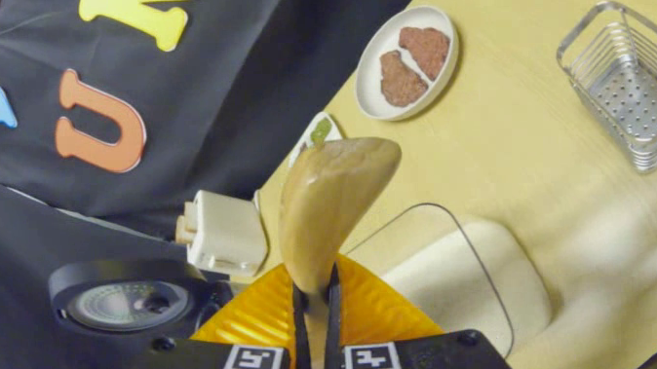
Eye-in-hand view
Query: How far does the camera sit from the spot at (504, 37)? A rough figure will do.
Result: Approximately 12 in.
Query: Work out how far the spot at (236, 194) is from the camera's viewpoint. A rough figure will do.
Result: It's roughly 38 in from the lens.
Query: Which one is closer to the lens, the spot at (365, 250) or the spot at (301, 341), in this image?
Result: That would be the spot at (301, 341).
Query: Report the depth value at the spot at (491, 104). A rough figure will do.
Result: Roughly 13 in.
